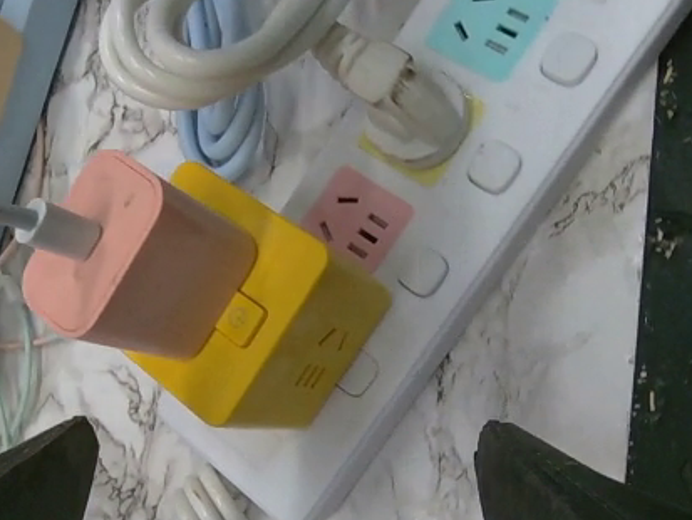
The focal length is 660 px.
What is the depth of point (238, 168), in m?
0.270
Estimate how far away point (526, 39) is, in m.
0.219
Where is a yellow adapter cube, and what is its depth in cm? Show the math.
Position in the image: (305, 309)
Edge pixels: (177, 397), (292, 224)
Size in the image = sqrt((292 - 177)^2 + (397 - 224)^2) = 208 px
Actual size ≈ 5.7 cm
Depth = focal length * actual size / size in the image = 660 * 5.7 / 208 = 18.1 cm
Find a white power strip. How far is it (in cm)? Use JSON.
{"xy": [548, 32], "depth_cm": 21.7}
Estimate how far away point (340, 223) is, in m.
0.236
